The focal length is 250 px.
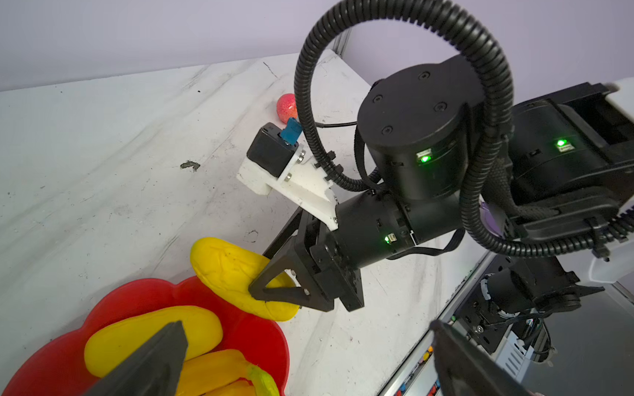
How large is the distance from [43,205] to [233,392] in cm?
35.6

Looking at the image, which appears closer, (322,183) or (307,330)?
(322,183)

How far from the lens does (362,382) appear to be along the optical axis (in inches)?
12.79

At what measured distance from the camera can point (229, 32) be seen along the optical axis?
618 mm

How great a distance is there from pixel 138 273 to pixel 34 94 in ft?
1.28

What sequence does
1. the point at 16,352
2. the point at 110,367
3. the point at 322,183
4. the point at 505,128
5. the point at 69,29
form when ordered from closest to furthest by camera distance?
the point at 505,128
the point at 322,183
the point at 110,367
the point at 16,352
the point at 69,29

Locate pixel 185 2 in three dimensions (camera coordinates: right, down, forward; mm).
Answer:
(-282, -390, 521)

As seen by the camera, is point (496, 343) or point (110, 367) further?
point (496, 343)

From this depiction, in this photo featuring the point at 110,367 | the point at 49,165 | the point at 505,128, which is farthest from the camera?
the point at 49,165

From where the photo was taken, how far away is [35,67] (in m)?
0.44

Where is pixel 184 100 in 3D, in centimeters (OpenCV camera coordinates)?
(-28.1, -19.3, 51.7)

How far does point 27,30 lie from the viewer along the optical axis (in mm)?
405

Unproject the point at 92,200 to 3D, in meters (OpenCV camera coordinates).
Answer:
(-0.331, 0.003, 0.356)

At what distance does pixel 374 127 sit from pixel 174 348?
134 mm

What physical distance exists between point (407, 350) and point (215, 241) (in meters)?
0.31

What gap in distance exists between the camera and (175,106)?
19.73 inches

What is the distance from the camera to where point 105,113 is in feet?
1.46

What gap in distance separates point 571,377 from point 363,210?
50.0 centimetres

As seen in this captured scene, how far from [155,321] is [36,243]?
0.21 metres

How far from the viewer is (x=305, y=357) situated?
12.70 inches

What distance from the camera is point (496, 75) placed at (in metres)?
0.10

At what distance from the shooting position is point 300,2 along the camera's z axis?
0.69 metres

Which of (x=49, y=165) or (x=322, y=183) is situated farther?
(x=49, y=165)
